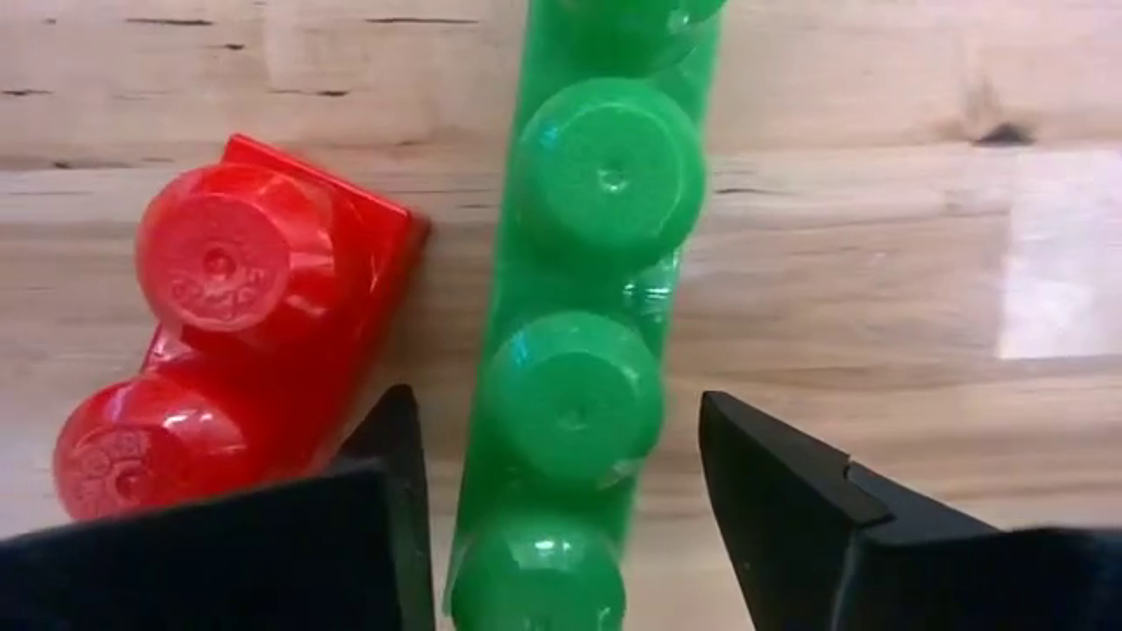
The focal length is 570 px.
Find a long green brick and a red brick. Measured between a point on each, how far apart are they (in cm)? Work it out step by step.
Long green brick: pixel (588, 316), depth ≈ 8.5 cm
Red brick: pixel (230, 333), depth ≈ 7.6 cm
Offset in the image plane ≈ 4.8 cm
Depth offset = 8.5 − 7.6 = 0.9 cm
Distance = √(offset in the image plane² + depth offset²) = √(4.8² + 0.9²) = 4.9 cm
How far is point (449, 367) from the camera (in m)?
0.11
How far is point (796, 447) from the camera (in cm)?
7.9
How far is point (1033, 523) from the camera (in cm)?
13.0
